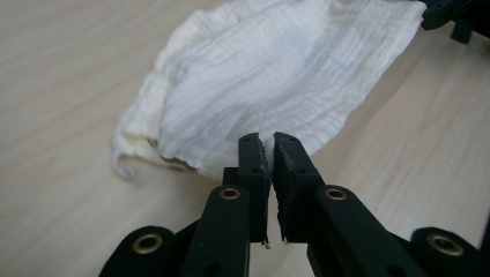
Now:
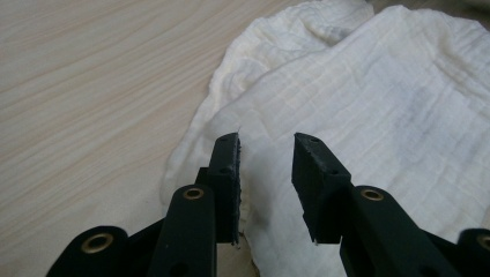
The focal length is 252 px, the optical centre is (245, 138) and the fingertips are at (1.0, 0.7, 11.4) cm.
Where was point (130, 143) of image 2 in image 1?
[87, 111]
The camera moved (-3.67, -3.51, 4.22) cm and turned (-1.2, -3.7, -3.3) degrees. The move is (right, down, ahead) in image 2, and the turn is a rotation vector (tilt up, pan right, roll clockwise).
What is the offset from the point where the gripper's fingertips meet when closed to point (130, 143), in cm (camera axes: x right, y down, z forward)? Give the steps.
In image 1: (87, 111)
Lens distortion: small
Corrected for the turn = (87, 111) rotated by (1.2, 3.7, 3.3) degrees = (110, 98)
Disparity in y = 98 - 143 = -45 px
Pixels from centre = 98 - 138 = -40 px
Depth = (focal length × move down - pixels from centre × move ahead) / disparity = (252 × (-3.51) - (-40) × 4.22) / (-45) = (-884.52 - (-168.8)) / (-45) = -715.72 / (-45) = 15.9 cm
Right of the camera = (x - centre x) × depth / focal length = (130 - 245) × 15.9 / 252 = -7.3 cm
Down from the camera = (y - centre y) × depth / focal length = (143 - 138) × 15.9 / 252 = 0.3 cm
Offset = (right, down, depth) - fingertips = (-7.3, 0.3, 15.9) - (1.0, 0.7, 11.4) = (-8.3, -0.4, 4.5) cm
Between the fingers? no
